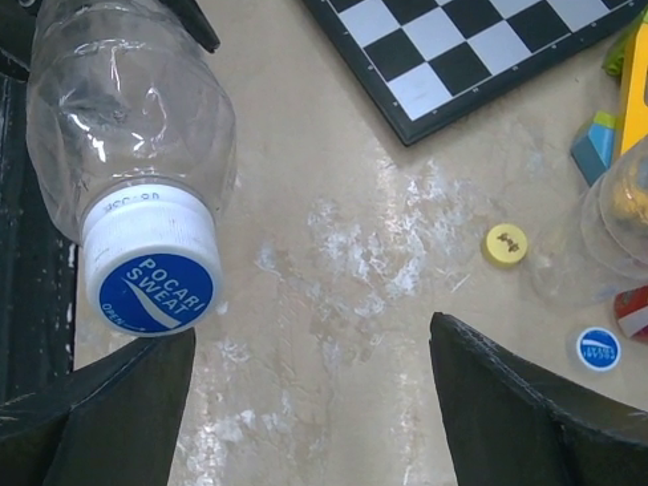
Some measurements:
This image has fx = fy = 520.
(1) Suppose a haze effect is added that grows stronger toward the top of the picture; which of the bottle seen at (130, 136) or the white cap seen at (153, 275) looks hazier? Format: JSON
Solution: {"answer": "the bottle"}
(2) Would moving the gripper right in the camera's view bring it closer to the bottle seen at (130, 136)? Format: JSON
Solution: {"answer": "no"}
(3) Moving from the yellow cap seen at (505, 243) to the white cap seen at (153, 275), does the horizontal pixel coordinate increase? Format: JSON
Solution: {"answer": "no"}
(4) If the camera photo were rotated 180 degrees, which side of the yellow cap seen at (505, 243) would the bottle seen at (130, 136) appear on: right or left? Format: JSON
Solution: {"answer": "right"}
(5) With one ping from a sonar on the camera, would it pick up the echo off the yellow cap seen at (505, 243) after the one off the white cap seen at (153, 275)? Format: JSON
Solution: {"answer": "yes"}
